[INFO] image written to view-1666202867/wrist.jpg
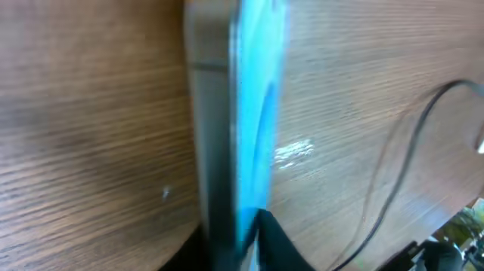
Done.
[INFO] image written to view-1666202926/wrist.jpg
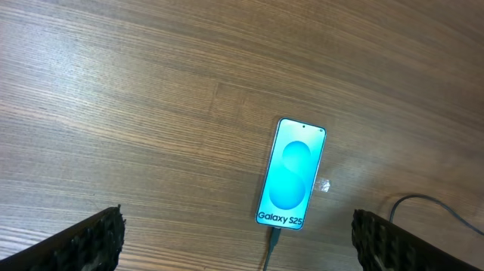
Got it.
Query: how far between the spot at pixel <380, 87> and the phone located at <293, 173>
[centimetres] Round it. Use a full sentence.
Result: The distance from the spot at pixel <380, 87> to the phone located at <293, 173> is 18 centimeters.
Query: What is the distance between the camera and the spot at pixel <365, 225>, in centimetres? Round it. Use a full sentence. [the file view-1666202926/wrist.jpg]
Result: The z-distance from the camera to the spot at pixel <365, 225> is 9 centimeters.
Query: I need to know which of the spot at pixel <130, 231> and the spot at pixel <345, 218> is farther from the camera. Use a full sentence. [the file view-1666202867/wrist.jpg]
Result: Between the spot at pixel <130, 231> and the spot at pixel <345, 218>, the one lying at greater depth is the spot at pixel <345, 218>.
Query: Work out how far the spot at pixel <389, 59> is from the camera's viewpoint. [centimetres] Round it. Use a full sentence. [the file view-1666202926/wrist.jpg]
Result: Seen from the camera, the spot at pixel <389, 59> lies at a depth of 36 centimeters.
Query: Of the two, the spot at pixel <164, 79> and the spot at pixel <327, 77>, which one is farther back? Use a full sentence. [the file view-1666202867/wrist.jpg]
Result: Measured from the camera, the farther of the spot at pixel <164, 79> and the spot at pixel <327, 77> is the spot at pixel <327, 77>.
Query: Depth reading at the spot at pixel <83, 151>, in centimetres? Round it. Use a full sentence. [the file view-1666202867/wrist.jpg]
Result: Seen from the camera, the spot at pixel <83, 151> lies at a depth of 8 centimeters.
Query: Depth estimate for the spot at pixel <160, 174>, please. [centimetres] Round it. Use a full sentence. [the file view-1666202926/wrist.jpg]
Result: Measured from the camera, the spot at pixel <160, 174> is 30 centimeters away.
